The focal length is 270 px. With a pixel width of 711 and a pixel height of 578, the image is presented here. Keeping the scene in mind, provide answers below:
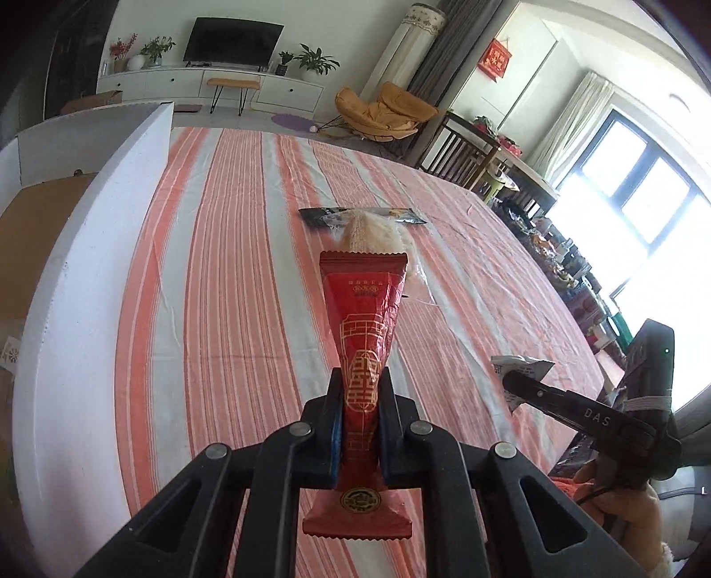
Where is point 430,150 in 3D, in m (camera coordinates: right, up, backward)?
(0.670, 1.469, -2.220)

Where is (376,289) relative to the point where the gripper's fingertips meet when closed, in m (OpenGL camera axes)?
(0.009, 0.043, -0.004)

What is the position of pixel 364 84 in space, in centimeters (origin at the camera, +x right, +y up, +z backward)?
(5.1, 231.7, -217.5)

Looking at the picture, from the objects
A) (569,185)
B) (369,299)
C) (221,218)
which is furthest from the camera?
(569,185)

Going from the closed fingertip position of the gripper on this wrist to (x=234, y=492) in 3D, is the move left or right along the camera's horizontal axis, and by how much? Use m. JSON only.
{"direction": "left", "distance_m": 0.034}

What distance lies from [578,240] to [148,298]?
3.554 m

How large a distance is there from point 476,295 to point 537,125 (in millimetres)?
3483

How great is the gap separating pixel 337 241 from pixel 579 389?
0.514 m

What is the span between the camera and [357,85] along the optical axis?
216.6 cm

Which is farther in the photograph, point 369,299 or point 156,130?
point 156,130

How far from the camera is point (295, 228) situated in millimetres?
315

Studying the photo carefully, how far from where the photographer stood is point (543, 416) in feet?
0.961

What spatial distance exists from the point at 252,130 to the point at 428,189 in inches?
69.78

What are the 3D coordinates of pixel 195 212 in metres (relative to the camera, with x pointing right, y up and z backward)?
(-0.190, 0.109, -0.263)

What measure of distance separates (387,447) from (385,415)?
14 millimetres

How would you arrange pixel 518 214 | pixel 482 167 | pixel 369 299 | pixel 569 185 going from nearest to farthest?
1. pixel 369 299
2. pixel 518 214
3. pixel 482 167
4. pixel 569 185

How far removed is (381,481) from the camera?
0.076m

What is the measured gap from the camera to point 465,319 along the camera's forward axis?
34.5cm

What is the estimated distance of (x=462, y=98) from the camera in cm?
186.8

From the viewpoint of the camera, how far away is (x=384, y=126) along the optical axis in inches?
65.28

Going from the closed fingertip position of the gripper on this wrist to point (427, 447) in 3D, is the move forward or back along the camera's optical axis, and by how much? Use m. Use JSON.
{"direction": "back", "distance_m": 0.062}

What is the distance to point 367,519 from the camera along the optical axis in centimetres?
6.9

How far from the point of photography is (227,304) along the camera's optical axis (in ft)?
0.712

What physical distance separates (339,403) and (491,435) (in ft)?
0.770

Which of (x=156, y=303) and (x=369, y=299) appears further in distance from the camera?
(x=156, y=303)

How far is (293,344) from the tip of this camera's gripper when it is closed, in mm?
106

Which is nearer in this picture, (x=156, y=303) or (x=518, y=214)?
(x=156, y=303)
